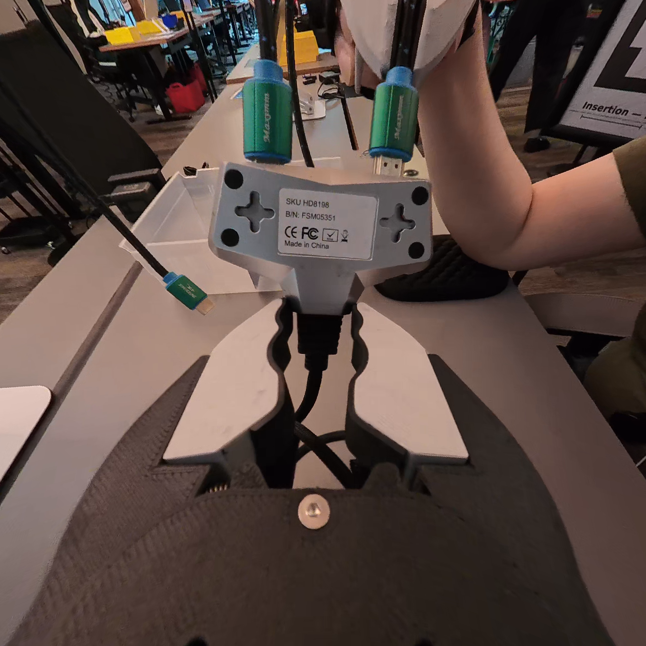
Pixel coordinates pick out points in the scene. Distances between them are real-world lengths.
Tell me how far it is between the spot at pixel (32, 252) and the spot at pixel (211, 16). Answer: 428 cm
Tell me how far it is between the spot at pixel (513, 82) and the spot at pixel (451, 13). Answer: 462 cm
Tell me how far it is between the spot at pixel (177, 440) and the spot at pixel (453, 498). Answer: 6 cm
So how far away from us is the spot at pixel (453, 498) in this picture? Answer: 6 cm
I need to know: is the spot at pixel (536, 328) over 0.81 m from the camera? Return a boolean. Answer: False
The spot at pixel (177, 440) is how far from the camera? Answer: 7 cm
